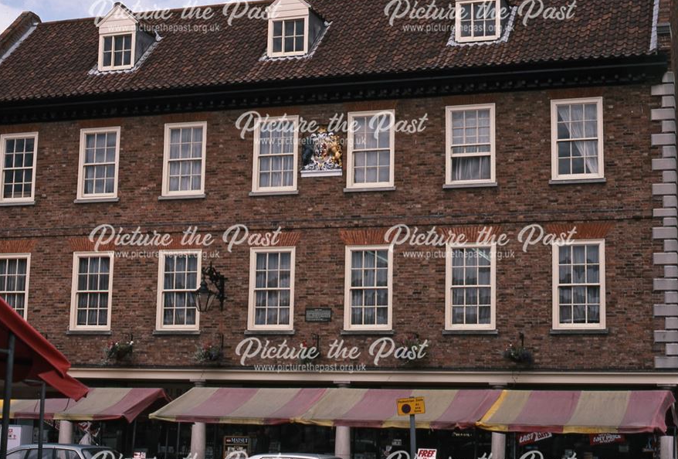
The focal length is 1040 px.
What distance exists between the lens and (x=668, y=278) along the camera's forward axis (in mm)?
22088

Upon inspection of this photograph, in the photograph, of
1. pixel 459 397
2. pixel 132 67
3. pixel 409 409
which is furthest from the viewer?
pixel 132 67

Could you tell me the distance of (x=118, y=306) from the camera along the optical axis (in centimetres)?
2572

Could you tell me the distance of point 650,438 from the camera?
22.0 m

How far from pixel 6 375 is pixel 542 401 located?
49.1 ft

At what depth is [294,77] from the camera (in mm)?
24979

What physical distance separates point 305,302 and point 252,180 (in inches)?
129

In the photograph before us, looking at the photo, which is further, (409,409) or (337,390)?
(337,390)

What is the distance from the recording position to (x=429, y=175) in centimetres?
2411

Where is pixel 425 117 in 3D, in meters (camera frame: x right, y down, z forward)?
(2.03, -2.60, 24.39)

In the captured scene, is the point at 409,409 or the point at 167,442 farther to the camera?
the point at 167,442

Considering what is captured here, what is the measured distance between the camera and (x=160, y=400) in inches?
977

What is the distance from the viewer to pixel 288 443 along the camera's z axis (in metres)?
24.6

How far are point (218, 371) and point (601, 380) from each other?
881 cm

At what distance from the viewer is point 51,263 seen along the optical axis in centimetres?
2634

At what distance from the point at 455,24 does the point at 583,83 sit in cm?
384

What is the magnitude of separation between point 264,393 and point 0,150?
32.2ft

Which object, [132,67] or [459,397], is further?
[132,67]

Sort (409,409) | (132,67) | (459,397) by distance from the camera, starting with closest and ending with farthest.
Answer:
(409,409), (459,397), (132,67)

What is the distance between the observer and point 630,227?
2255cm

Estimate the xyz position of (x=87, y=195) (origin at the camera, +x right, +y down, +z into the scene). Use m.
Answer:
(-6.38, -0.87, 26.46)

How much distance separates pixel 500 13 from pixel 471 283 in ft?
21.7

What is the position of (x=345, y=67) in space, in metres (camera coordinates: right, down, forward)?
(0.16, -3.87, 25.00)
